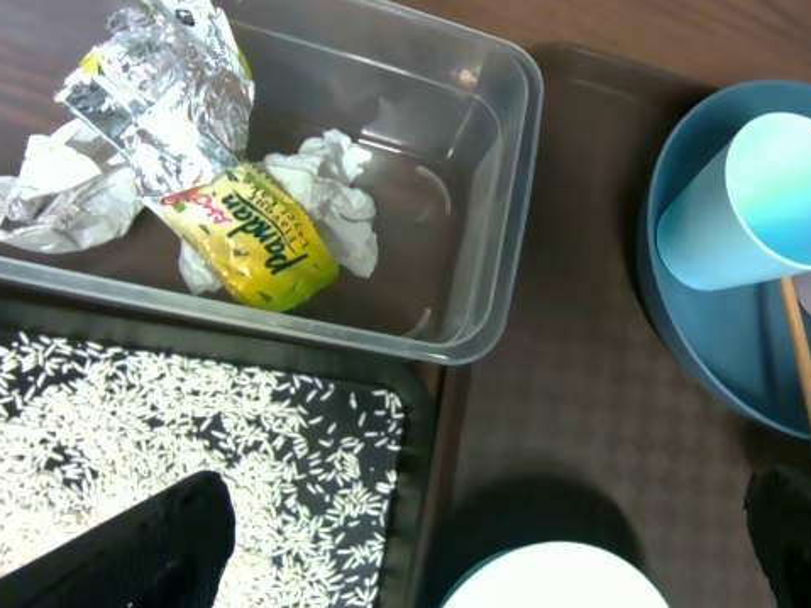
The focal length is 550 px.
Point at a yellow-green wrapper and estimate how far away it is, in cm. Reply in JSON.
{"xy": [254, 237], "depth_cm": 24.5}
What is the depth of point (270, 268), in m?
0.247
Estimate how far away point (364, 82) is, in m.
0.249
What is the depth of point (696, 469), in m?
0.301
